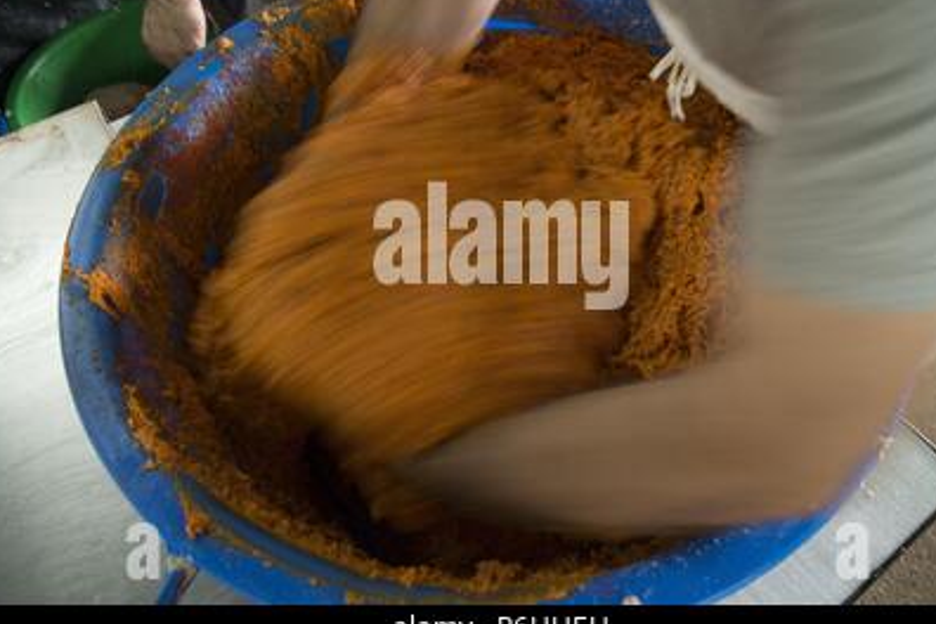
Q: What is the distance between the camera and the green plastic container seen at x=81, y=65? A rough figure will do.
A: About 202 centimetres.
